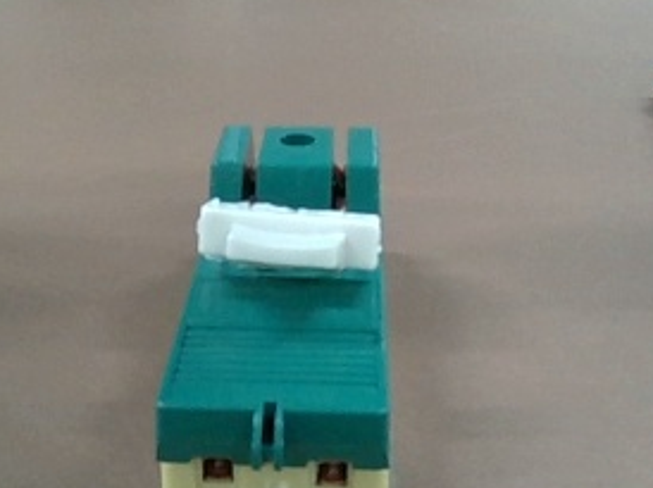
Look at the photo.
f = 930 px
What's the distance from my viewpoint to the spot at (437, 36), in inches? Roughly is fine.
20 inches
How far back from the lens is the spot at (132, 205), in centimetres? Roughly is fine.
32 centimetres
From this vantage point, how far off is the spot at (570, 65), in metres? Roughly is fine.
0.47 metres
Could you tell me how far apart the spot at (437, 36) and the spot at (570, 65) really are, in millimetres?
82 millimetres
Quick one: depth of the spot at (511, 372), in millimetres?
229 millimetres
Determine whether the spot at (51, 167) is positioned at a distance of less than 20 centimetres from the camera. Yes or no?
no
